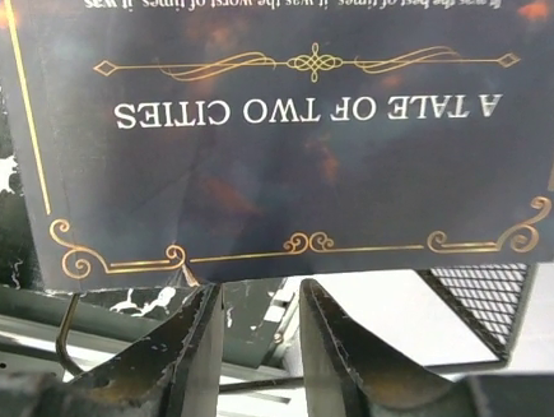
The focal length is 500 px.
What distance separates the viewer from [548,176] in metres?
0.135

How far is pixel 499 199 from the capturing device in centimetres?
13.6

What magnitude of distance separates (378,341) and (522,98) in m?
0.076

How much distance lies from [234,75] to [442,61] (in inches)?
1.96

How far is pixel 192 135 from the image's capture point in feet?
0.393

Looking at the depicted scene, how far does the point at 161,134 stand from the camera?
0.119 m

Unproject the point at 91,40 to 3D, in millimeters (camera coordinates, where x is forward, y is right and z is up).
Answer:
(108, -41, 37)

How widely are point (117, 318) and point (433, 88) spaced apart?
37.6 cm

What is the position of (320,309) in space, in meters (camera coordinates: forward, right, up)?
(0.107, 0.009, -0.022)

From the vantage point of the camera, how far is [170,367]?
0.254 feet

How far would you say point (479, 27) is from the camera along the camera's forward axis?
0.118 m

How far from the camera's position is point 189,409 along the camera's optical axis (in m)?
0.078

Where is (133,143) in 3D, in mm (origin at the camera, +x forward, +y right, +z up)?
(118, -34, 15)

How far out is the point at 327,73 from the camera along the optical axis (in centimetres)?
11.8

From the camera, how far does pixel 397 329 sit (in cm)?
37.3

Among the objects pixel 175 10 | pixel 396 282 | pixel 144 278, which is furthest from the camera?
pixel 396 282

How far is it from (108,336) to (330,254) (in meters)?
0.365

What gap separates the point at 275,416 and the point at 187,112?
459 mm

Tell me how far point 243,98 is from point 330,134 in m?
0.023

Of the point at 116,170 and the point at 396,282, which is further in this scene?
the point at 396,282

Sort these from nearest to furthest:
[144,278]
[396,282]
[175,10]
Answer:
1. [175,10]
2. [144,278]
3. [396,282]

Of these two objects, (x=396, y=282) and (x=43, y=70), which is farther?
(x=396, y=282)
